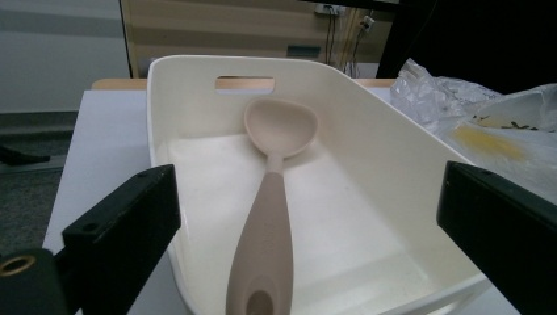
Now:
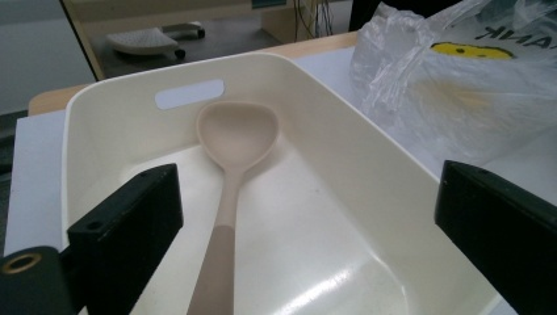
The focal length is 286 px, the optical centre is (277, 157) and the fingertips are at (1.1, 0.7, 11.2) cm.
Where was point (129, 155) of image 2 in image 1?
[180, 130]
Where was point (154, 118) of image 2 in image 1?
[210, 100]
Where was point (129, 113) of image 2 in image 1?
[191, 89]
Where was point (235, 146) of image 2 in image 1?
[277, 137]
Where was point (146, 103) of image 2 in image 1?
[207, 84]
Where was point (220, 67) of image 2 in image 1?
[274, 66]
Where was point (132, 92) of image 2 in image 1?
[198, 71]
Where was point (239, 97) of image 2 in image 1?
[286, 97]
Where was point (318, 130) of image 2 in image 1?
[355, 131]
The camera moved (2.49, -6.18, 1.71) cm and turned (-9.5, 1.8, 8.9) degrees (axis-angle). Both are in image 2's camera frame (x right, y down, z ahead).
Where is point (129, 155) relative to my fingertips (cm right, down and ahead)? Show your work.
Same point in image 1: (180, 130)
Lens distortion: small
With the camera's turn undone = (180, 130) rotated by (9.5, -1.8, -8.9) degrees = (160, 97)
Shift in y = 97 - 155 = -58 px
Pixels from centre = 97 - 157 = -60 px
Depth = (focal length * move down - pixels from centre * move ahead) / shift = (286 * (-6.18) - (-60) * 1.71) / (-58) = (-1767.48 - (-102.6)) / (-58) = -1664.88 / (-58) = 28.7 cm
Right of the camera ~ -15.0 cm
Down from the camera ~ -0.2 cm
Offset = (right, down, depth) - fingertips = (-15.0, -0.2, 28.7) - (1.1, 0.7, 11.2) = (-16.1, -0.9, 17.5) cm
Between the fingers? no
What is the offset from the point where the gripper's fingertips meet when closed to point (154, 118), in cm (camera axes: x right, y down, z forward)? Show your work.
Same point in image 1: (210, 100)
Lens distortion: small
With the camera's turn undone = (210, 100) rotated by (9.5, -1.8, -8.9) degrees = (185, 61)
Shift in y = 61 - 118 = -57 px
Pixels from centre = 61 - 157 = -96 px
Depth = (focal length * move down - pixels from centre * move ahead) / shift = (286 * (-6.18) - (-96) * 1.71) / (-57) = (-1767.48 - (-164.16)) / (-57) = -1603.32 / (-57) = 28.1 cm
Right of the camera = (x - centre x) * depth / focal length = (154 - 277) * 28.1 / 286 = -12.1 cm
Down from the camera = (y - centre y) * depth / focal length = (118 - 157) * 28.1 / 286 = -3.8 cm
Offset = (right, down, depth) - fingertips = (-12.1, -3.8, 28.1) - (1.1, 0.7, 11.2) = (-13.2, -4.5, 16.9) cm
Between the fingers? no
